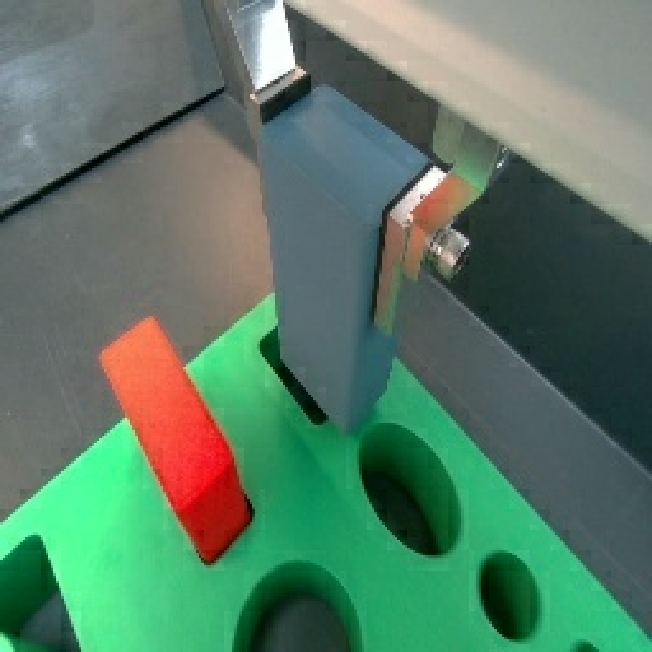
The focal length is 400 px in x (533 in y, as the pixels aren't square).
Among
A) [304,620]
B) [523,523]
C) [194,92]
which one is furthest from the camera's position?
[194,92]

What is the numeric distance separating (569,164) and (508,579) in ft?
0.555

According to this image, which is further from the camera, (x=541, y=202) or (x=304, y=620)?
(x=541, y=202)

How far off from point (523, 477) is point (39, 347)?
13.05 inches

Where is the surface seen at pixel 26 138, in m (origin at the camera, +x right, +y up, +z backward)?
(-0.254, 0.123, -0.343)

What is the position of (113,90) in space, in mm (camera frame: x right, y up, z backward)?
(-196, 169, -377)

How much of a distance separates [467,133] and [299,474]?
13.8 cm

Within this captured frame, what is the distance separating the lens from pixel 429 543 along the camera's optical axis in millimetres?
223

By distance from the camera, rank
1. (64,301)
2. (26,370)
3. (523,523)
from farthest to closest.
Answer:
(64,301)
(26,370)
(523,523)

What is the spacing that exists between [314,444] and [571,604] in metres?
0.122

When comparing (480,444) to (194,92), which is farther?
(194,92)

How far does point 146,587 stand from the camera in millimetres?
167

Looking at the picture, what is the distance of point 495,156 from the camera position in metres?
0.090

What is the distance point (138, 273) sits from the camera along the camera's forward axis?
311 mm

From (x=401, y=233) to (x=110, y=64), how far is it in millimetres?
386

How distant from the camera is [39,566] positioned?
0.190 m

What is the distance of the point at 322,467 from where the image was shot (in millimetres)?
193

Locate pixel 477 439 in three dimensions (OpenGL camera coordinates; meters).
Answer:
(0.102, -0.055, -0.255)

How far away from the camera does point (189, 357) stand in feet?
0.911

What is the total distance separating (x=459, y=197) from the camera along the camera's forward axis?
0.102 metres

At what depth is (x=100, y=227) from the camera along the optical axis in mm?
334

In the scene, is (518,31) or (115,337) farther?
(115,337)

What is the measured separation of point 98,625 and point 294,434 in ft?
0.331
